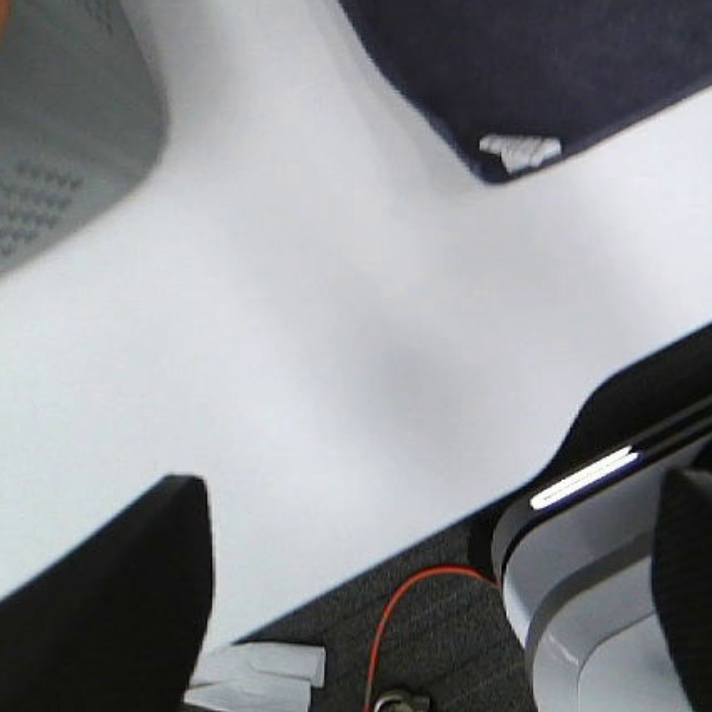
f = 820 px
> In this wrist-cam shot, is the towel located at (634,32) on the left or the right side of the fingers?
right
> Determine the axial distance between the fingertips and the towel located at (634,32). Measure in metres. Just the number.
0.285
